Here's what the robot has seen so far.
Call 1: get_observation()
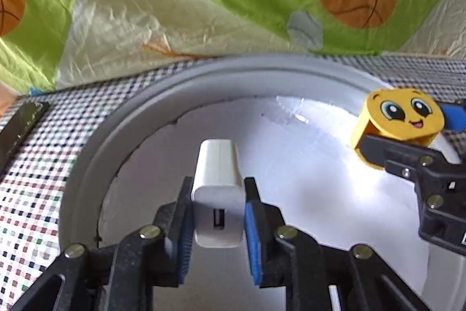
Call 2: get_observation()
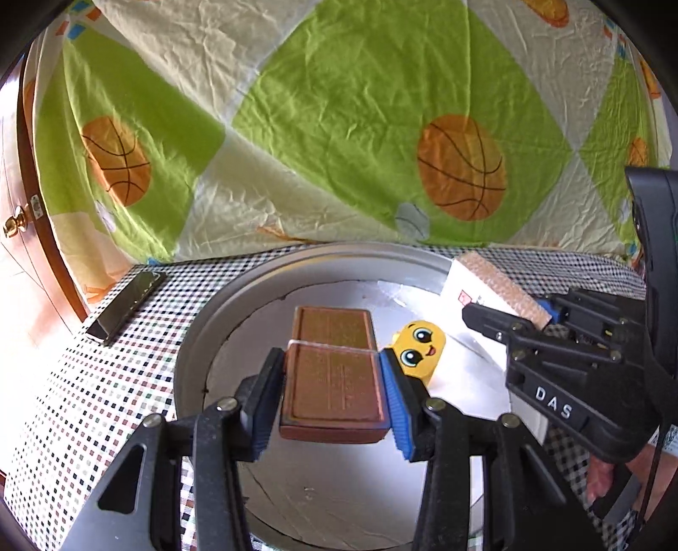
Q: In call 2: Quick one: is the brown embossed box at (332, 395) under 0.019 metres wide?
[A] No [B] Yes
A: A
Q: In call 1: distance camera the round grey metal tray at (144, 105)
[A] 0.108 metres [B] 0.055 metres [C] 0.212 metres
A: C
